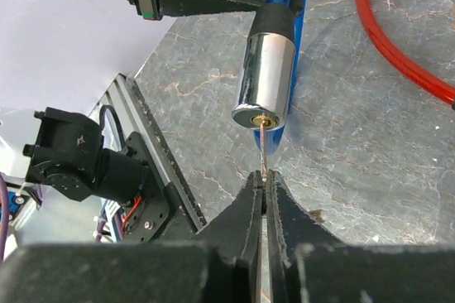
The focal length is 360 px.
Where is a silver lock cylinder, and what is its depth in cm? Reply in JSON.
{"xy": [261, 101], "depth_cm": 15.4}
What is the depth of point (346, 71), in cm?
35.0
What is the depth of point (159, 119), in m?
0.546
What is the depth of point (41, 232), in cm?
65.3
